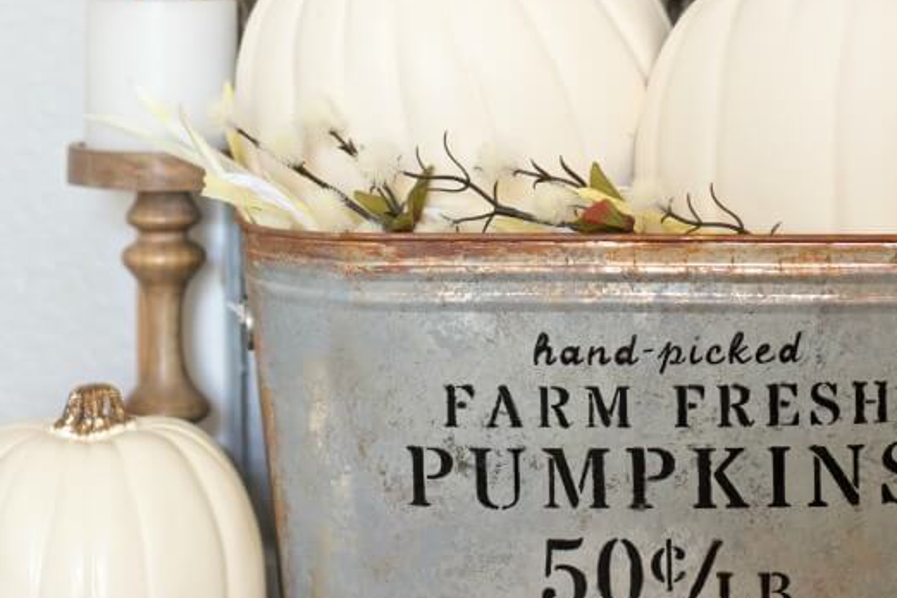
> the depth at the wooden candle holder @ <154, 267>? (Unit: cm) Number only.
149.5
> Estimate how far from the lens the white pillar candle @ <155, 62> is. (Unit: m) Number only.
1.448
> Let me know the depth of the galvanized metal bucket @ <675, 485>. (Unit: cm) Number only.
121.9
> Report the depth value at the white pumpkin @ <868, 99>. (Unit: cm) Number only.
122.7
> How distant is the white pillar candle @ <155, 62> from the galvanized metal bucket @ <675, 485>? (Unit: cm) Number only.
41.4
